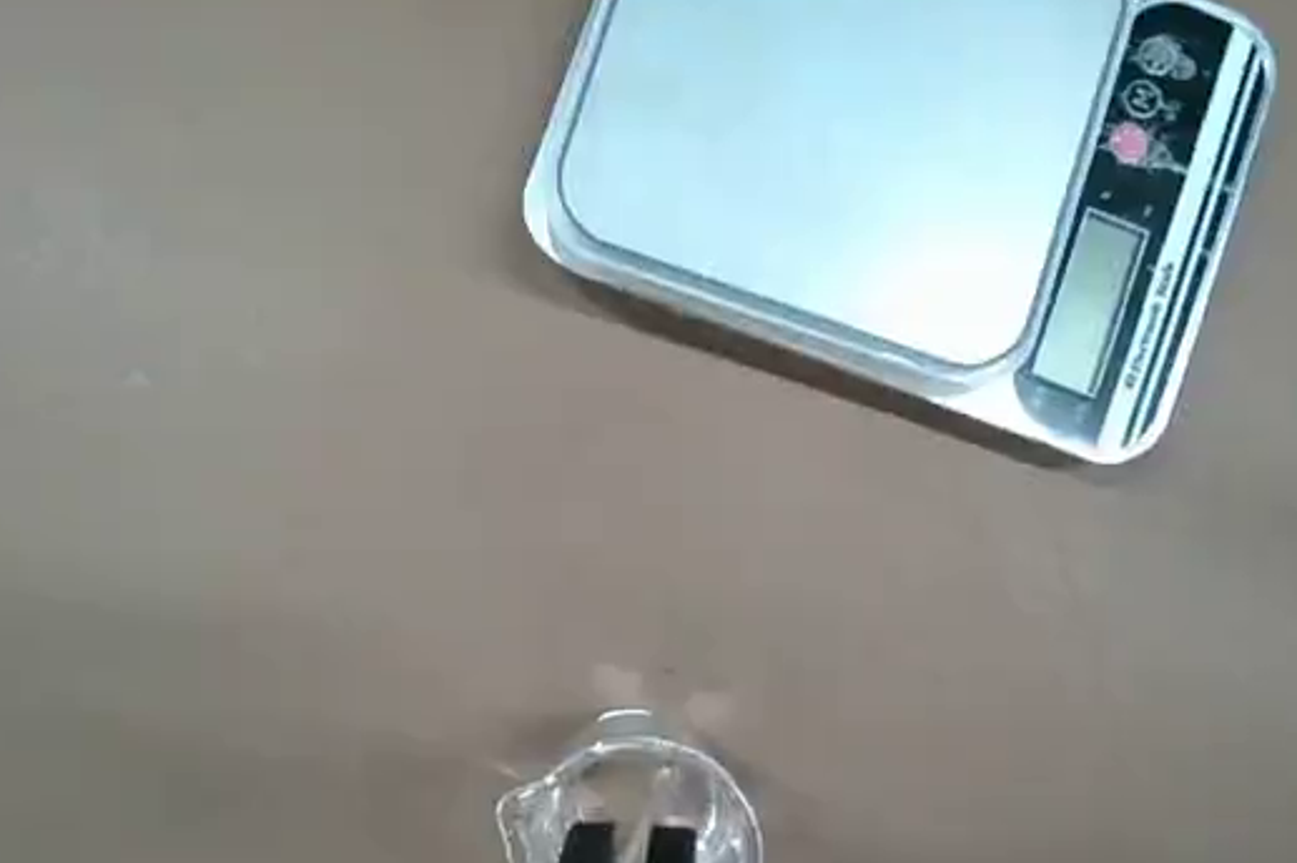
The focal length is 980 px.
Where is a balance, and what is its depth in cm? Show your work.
Pixel: (846, 149)
Opposite edges: (589, 15), (1223, 248)
Size in the image = √((1223 − 589)² + (248 − 15)²) = 675 px
Actual size ≈ 19.9 cm
Depth = focal length × actual size / size in the image = 980 × 19.9 / 675 = 28.9 cm
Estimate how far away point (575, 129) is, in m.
0.264
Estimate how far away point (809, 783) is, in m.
0.301
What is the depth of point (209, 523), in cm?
29.0
